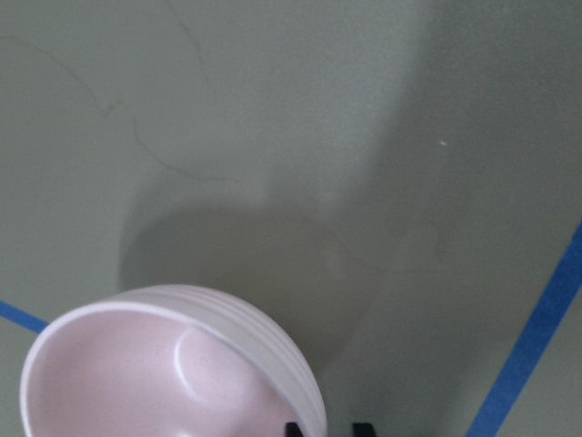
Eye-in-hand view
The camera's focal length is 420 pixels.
quick check: pixel (183,348) or pixel (294,383) closer to cam?
Answer: pixel (294,383)
Is distance camera to pixel (308,295) smaller than 12 cm? Reply YES or NO.
Answer: NO
what's the real distance pixel (253,252) to pixel (32,394)
No need to be exact.
Answer: 10 cm
